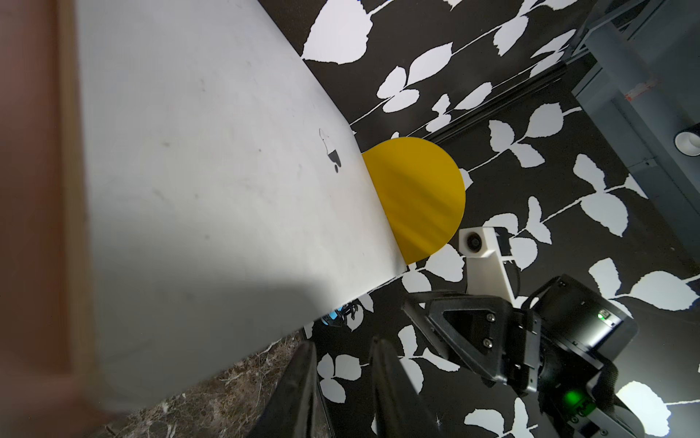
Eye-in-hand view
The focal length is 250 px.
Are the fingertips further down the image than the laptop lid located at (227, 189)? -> yes
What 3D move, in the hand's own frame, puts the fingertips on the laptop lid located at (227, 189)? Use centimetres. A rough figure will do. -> 3 left, then 6 up, then 1 forward
